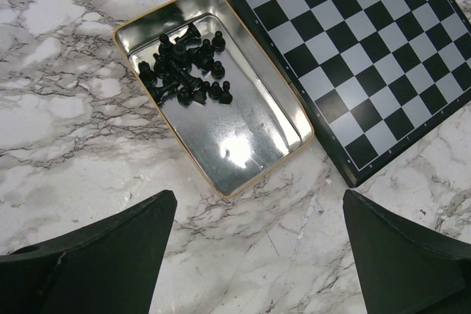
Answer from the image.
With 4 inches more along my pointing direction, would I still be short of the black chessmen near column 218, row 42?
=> Yep
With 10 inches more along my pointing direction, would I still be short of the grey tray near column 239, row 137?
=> Nope
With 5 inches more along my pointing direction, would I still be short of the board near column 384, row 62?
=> Yep
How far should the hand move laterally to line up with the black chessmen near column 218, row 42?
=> Left by 5.2 centimetres
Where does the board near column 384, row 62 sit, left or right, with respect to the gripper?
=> Right
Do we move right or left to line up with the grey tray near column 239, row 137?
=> Left
